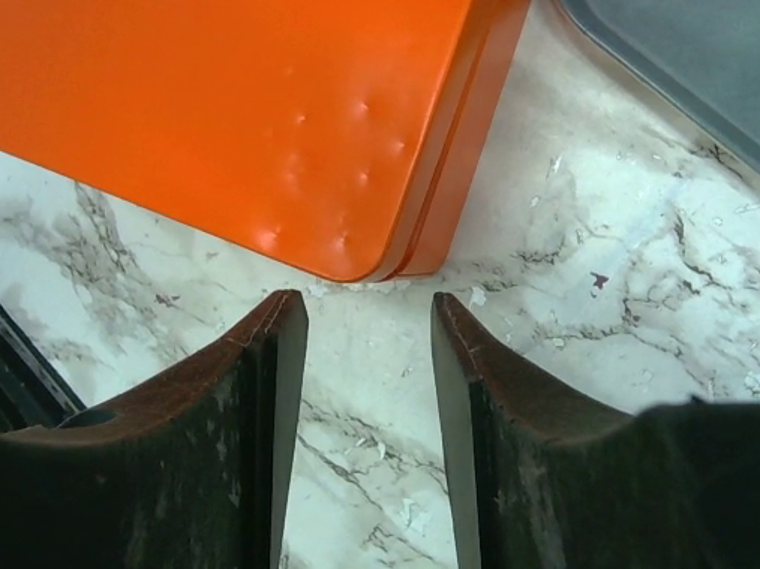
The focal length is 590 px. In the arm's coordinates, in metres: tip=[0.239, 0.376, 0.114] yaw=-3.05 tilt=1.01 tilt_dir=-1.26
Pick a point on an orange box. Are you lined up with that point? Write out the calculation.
Orange box: at (266, 54)
Where the gripper would land, going straight down: (451, 301)
Gap right in the picture ~ -0.040 m
Gap up in the picture ~ 0.080 m
Picture right, in the arm's axes = (cos(yaw), sin(yaw)) = (cos(-3.05), sin(-3.05)) = (-0.996, -0.091)
Picture up, in the arm's axes = (-sin(yaw), cos(yaw)) = (0.091, -0.996)
Move = gap right * picture right + gap up * picture up = -0.040 * (-0.996, -0.091) + 0.080 * (0.091, -0.996) = (0.047, -0.076) m
Target = tip + move = (0.239, 0.376) + (0.047, -0.076) = (0.286, 0.300) m
Distance to move = sqrt(0.047**2 + (-0.076)**2) = 0.089 m
Lined up (within 0.02 m)? 0.089 >= 0.02, so no
